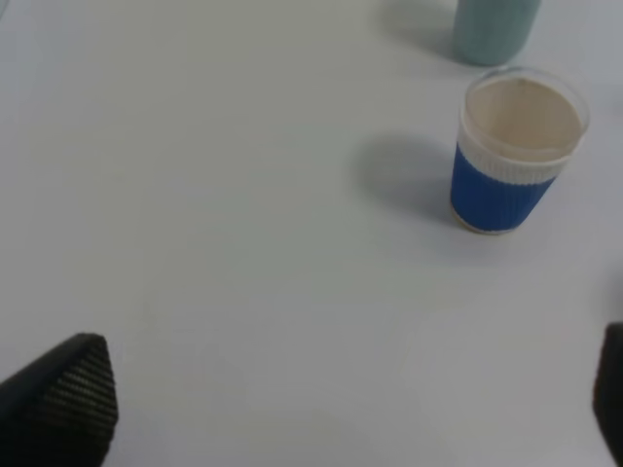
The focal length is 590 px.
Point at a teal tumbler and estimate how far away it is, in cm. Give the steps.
Pixel: (492, 28)
Edge pixels: (454, 32), (529, 32)
Size in pixels = 529 - 454 = 75 px
True size ~ 5.7 cm
Depth = focal length * true size / size in pixels = 590 * 5.7 / 75 = 44.8 cm
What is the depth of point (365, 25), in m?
0.496
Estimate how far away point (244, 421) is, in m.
0.291
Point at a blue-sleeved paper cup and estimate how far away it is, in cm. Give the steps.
Pixel: (524, 119)
Edge pixels: (459, 220), (549, 74)
Size in pixels = sqrt((549 - 459)**2 + (220 - 74)**2) = 172 px
True size ~ 9.6 cm
Depth = focal length * true size / size in pixels = 590 * 9.6 / 172 = 32.9 cm
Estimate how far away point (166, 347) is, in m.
0.315
